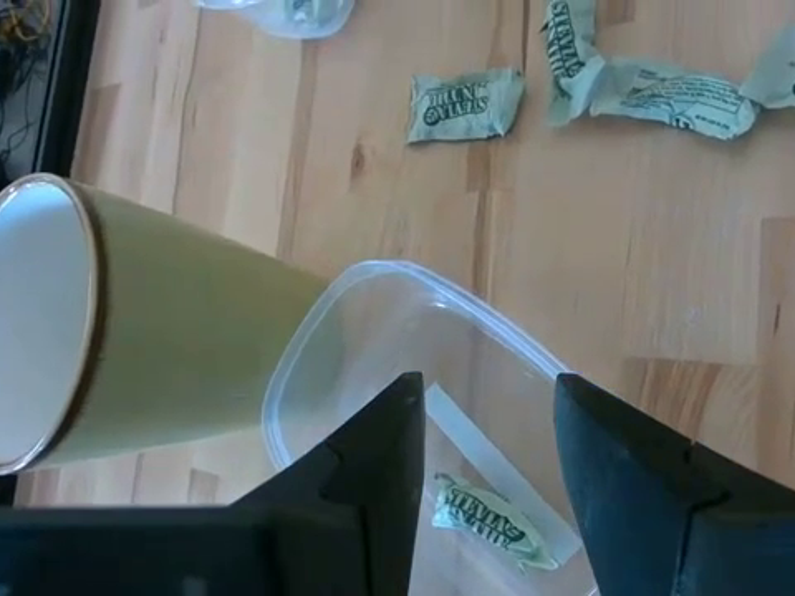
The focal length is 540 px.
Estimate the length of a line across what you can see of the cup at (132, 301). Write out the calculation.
Physical size: about 8.3 cm
Edge pixels: (74, 461), (164, 214)
Size in pixels = sqrt((164 - 74)^2 + (461 - 214)^2) = 263 px
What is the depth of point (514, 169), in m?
0.219
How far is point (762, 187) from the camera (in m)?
0.174
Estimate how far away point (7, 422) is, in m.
0.163
